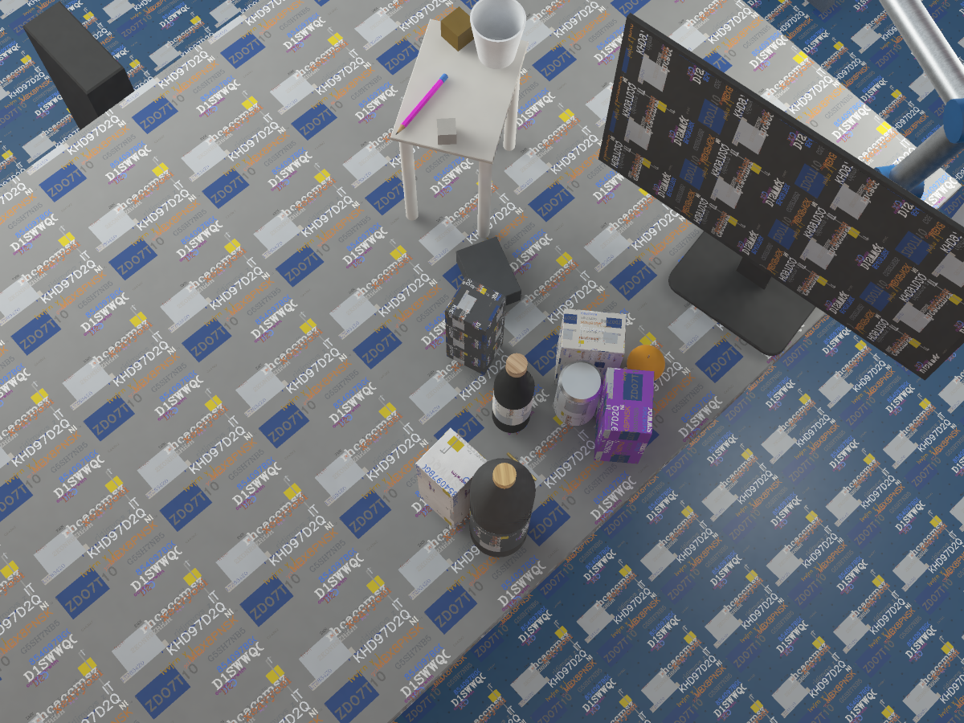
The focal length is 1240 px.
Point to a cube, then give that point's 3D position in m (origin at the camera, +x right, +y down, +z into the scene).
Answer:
(457, 29), at (-0.036, -0.488, 1.818)

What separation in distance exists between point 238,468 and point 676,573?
4.040 ft

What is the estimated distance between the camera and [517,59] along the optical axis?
1.845 metres

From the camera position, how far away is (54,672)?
179.4 centimetres

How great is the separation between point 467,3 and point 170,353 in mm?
818

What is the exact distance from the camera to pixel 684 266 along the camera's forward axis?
6.639ft

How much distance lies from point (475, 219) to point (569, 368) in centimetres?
35.9

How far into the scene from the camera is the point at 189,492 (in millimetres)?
1891

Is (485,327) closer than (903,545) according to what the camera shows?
Yes

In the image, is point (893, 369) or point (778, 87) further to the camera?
point (893, 369)

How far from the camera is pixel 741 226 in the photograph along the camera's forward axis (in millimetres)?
1883

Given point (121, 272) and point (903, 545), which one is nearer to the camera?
point (121, 272)

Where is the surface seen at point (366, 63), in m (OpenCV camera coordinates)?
(-0.201, -0.521, 2.164)

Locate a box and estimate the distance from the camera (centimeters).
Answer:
(590,340), 181.5 centimeters

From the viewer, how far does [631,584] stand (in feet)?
9.084

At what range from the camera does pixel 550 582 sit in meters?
2.768

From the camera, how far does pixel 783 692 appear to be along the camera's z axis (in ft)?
8.826

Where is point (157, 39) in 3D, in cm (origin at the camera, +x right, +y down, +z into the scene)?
(-85.2, -84.6, 325.6)

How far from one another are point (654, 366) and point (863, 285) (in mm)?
333
